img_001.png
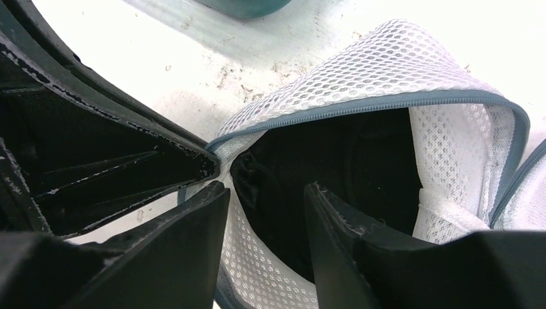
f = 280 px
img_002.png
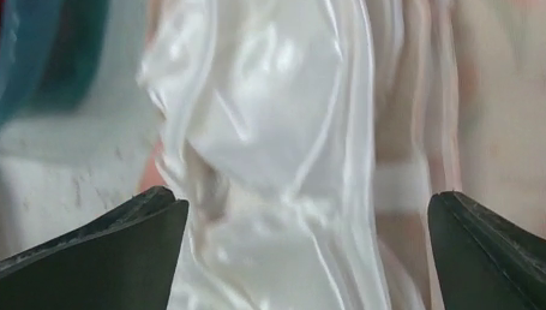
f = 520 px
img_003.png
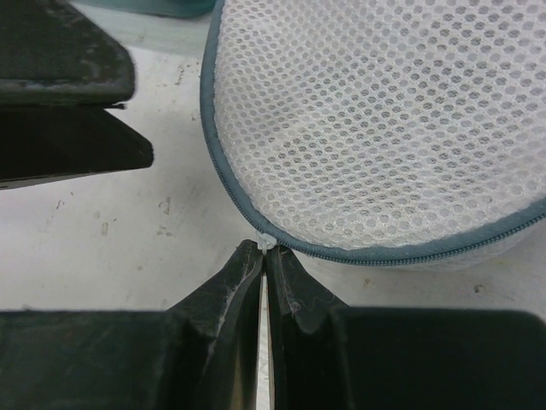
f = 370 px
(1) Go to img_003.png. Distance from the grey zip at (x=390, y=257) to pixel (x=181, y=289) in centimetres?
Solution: About 19.0 centimetres.
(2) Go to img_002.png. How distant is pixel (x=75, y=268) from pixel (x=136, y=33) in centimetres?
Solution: About 28.7 centimetres.
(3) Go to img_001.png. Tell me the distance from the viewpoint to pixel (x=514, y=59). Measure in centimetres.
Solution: About 20.8 centimetres.
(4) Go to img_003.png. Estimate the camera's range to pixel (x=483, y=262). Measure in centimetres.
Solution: About 21.2 centimetres.
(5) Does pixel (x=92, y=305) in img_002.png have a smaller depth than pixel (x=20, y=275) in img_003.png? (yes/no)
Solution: Yes.
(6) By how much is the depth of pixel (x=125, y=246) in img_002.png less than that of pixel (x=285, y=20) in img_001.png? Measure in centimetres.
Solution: 14.5 centimetres.
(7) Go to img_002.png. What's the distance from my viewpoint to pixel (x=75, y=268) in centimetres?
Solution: About 9.1 centimetres.
